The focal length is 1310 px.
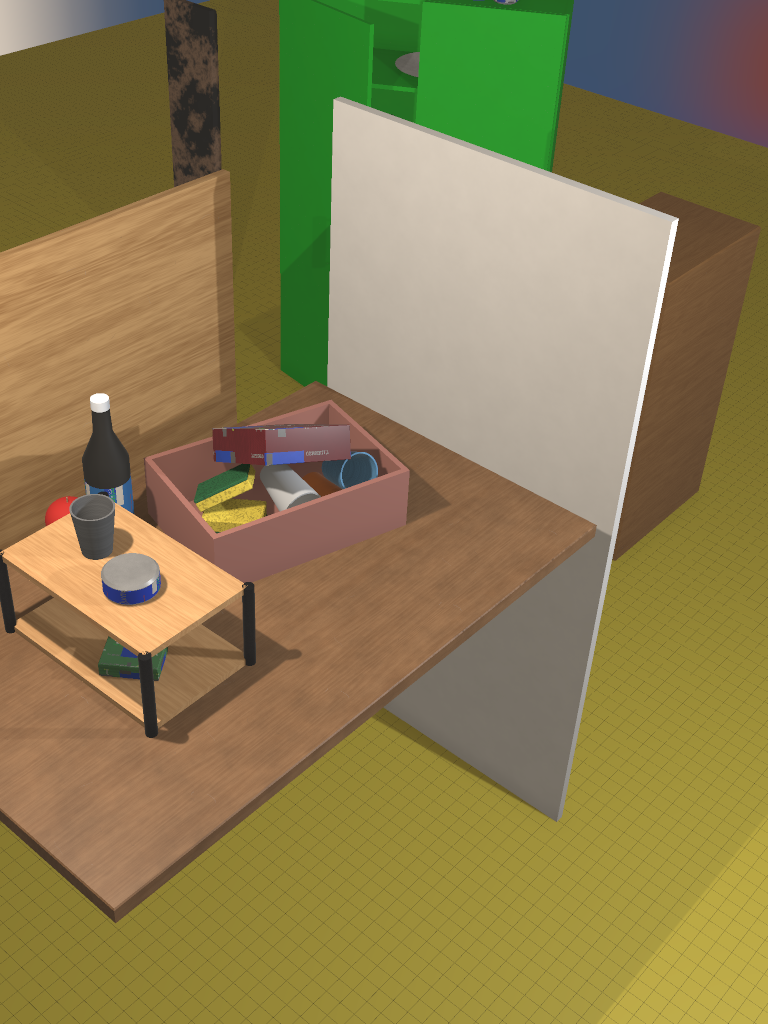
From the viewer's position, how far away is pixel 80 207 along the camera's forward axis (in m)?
5.312

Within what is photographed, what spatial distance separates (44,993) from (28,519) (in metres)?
0.920

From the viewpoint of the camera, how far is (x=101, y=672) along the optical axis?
6.508ft

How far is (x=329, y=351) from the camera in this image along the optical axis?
271.6 cm

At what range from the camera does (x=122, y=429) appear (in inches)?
106.36

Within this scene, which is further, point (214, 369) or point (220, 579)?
point (214, 369)

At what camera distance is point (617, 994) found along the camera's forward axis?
101.46 inches

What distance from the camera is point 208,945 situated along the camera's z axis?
262.4 cm

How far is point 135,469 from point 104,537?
84.7cm

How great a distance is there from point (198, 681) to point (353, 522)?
0.426 metres

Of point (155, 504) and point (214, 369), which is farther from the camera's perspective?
point (214, 369)

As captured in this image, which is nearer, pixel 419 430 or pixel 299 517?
pixel 299 517

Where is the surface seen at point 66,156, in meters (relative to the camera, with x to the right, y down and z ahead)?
(-1.388, -1.554, 5.714)

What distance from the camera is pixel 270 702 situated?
77.81 inches

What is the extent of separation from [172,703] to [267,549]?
0.338 metres

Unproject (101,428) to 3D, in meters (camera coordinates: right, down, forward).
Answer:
(-0.451, -0.133, 2.088)

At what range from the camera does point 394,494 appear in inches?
89.64
